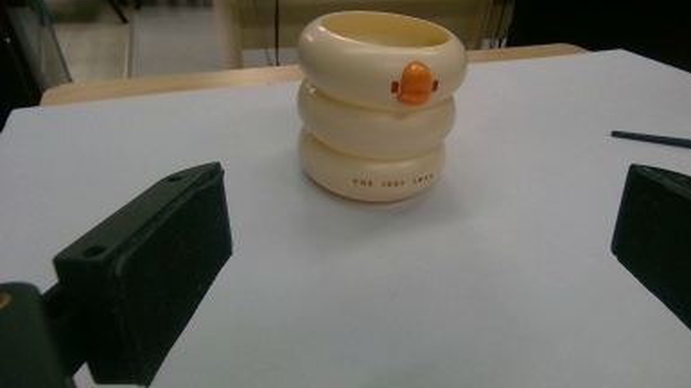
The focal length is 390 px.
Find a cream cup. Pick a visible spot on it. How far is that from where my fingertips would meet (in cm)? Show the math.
Where the fingertips would meet: pixel (415, 179), depth ≈ 11.2 cm
Cream cup: pixel (381, 60), depth ≈ 19.9 cm
Forward = object depth − fingertip depth = 19.9 − 11.2 = 8.7 cm
Right of the fingertips ≈ -0.9 cm
Down from the fingertips ≈ -5.9 cm
Straight-line distance = √(forward² + right² + down²) = √(8.7² + (-0.9)² + (-5.9)²) = 10.6 cm
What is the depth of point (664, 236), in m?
0.081
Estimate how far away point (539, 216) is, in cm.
26.0
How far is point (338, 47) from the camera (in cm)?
20.4
